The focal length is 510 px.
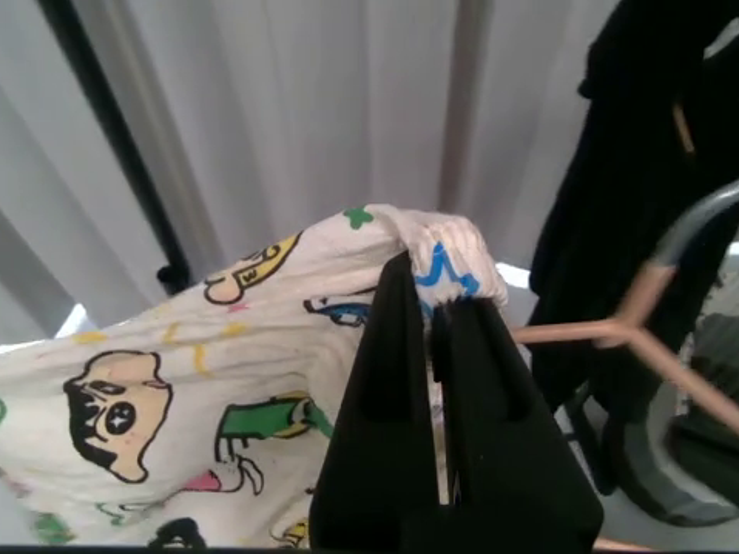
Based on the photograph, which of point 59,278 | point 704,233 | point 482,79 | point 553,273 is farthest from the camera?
point 59,278

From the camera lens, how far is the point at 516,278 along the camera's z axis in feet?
4.544

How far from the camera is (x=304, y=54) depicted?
871 mm

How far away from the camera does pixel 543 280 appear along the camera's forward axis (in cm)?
77.6

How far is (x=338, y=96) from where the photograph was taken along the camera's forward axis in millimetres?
947

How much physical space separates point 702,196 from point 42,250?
125.4 centimetres

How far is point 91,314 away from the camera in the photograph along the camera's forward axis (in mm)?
1355

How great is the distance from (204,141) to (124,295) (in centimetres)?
55.1

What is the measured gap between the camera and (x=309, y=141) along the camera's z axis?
101.7 centimetres

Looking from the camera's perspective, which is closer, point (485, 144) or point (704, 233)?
point (704, 233)

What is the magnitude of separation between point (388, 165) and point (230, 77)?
0.373 m

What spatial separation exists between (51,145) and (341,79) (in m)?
0.548

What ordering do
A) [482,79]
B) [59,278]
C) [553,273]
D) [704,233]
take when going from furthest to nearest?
[59,278]
[482,79]
[553,273]
[704,233]

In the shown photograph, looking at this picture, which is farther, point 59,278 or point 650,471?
point 59,278

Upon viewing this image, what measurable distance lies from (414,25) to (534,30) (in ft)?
0.708

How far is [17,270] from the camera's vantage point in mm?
1155

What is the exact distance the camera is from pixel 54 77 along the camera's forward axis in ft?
2.709

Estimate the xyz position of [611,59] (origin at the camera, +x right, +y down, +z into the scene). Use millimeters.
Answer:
(250, -224, 506)

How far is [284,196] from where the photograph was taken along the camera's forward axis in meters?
1.131

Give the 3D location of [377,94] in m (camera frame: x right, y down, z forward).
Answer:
(0.017, -0.347, 0.955)

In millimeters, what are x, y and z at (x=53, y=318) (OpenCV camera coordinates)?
(-814, 108, 1302)

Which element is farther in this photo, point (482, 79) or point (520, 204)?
point (520, 204)

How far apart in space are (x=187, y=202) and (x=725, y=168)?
0.974 metres
